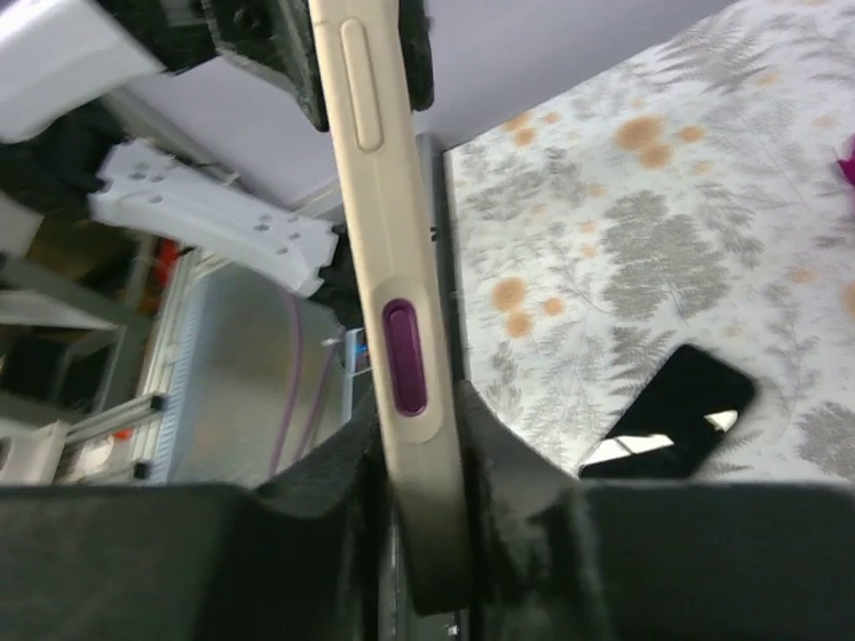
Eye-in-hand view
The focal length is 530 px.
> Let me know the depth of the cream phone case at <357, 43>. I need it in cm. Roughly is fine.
Around 7 centimeters.
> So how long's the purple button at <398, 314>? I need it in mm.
Around 20 millimeters.
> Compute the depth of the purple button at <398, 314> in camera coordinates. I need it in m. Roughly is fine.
Around 0.08 meters.
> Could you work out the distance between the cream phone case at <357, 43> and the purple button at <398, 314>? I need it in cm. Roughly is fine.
Around 4 centimeters.
